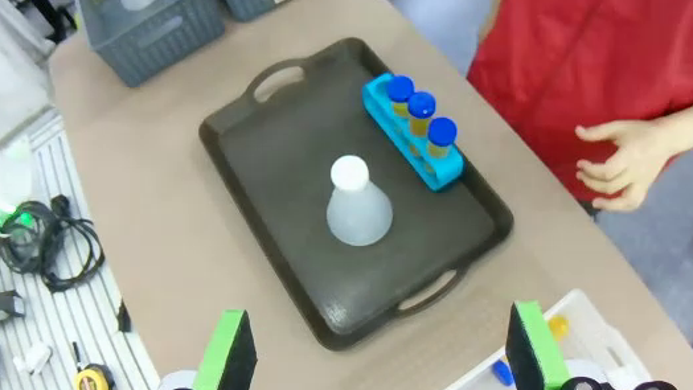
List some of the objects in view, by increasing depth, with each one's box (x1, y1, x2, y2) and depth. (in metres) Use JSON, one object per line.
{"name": "white plastic flask", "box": [327, 155, 393, 246], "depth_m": 0.548}
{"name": "blue test tube rack", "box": [362, 73, 464, 192], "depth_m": 0.593}
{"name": "dark brown tray", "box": [200, 38, 513, 350], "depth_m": 0.676}

